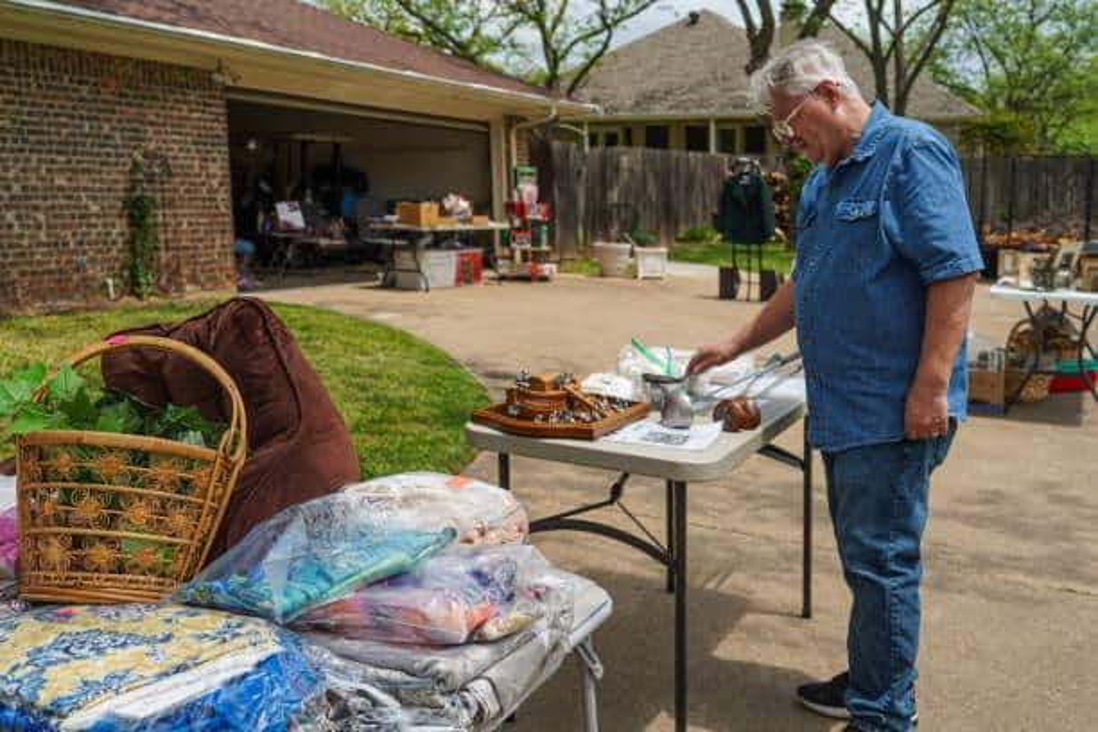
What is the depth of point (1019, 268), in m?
7.305
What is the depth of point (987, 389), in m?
6.914
